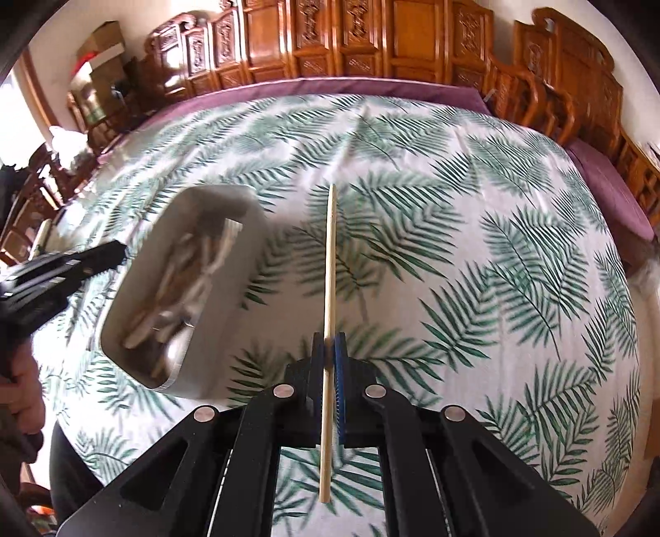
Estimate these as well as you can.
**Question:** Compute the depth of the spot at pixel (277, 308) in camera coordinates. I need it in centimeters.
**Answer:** Roughly 22.4 cm

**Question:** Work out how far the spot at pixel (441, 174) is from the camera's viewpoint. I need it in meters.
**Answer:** Roughly 0.295 m

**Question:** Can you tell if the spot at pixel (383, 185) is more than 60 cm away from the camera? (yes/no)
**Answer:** No

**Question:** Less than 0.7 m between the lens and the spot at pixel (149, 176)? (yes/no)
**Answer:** Yes

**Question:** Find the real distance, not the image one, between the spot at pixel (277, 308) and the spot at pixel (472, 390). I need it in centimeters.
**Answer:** Roughly 18.2 cm

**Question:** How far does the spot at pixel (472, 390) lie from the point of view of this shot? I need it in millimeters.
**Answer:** Roughly 168 mm

